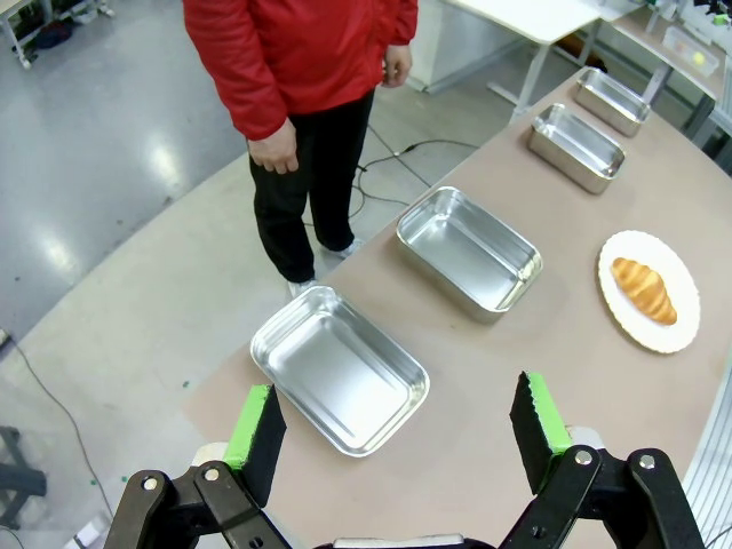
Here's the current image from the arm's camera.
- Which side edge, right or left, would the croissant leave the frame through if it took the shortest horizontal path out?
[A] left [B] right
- B
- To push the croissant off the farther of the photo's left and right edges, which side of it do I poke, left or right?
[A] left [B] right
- B
